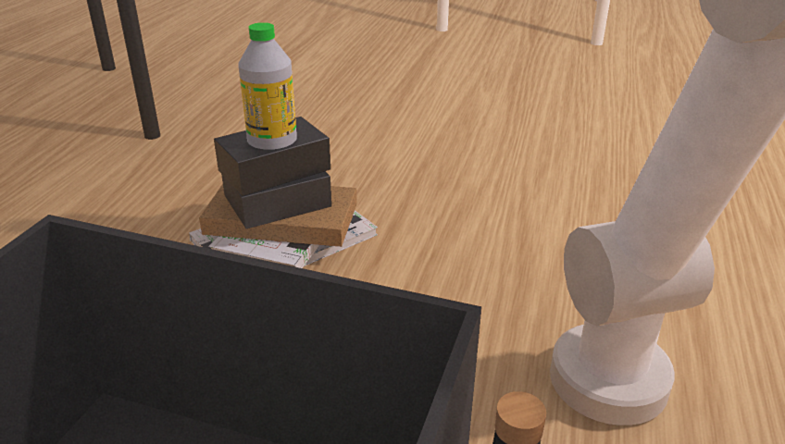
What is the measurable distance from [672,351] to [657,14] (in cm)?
136.3

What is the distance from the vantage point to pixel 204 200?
1.085 meters

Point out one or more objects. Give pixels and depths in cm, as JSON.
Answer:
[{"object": "box", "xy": [272, 163], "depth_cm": 89.0}]

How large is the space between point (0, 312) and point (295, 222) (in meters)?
0.396

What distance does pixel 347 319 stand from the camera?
57.5 cm

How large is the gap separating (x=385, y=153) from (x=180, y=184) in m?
0.345

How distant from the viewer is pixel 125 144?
1.241 m

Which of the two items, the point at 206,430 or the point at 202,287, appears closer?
the point at 202,287

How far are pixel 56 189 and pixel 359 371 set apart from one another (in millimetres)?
735

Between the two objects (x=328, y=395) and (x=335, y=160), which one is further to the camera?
(x=335, y=160)

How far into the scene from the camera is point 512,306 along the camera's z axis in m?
0.877

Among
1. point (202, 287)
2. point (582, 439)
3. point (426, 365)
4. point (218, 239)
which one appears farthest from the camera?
point (218, 239)

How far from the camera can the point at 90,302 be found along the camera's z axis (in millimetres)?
673

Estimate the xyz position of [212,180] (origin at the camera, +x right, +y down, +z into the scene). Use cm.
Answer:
(-28.9, -6.6, 113.6)

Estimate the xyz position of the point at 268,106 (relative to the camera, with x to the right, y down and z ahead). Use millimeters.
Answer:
(-150, -140, 859)

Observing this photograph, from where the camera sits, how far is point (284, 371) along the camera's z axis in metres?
0.634

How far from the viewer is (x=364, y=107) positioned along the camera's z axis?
1380 mm

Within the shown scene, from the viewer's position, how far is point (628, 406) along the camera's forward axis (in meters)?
0.700
